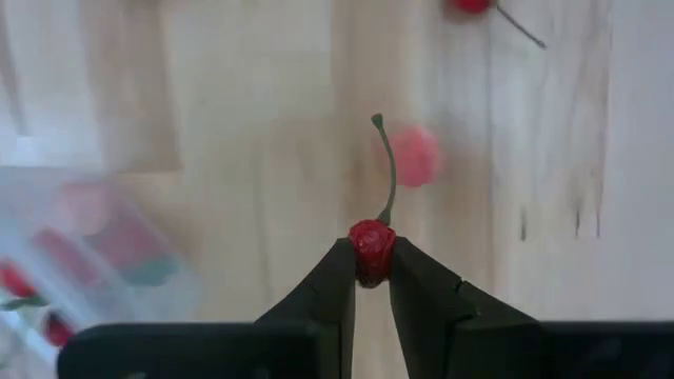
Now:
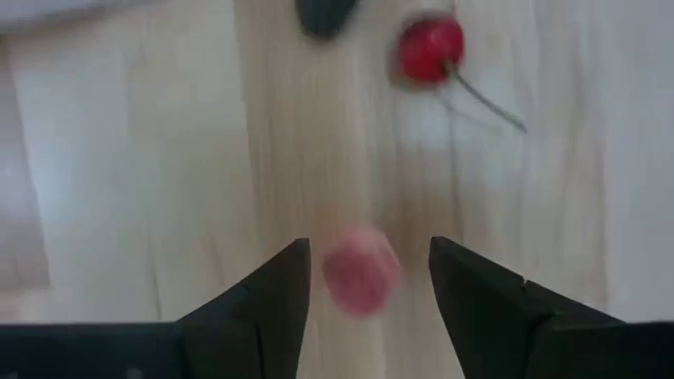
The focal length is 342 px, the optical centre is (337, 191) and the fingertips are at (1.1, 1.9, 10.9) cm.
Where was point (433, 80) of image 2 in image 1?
[477, 10]
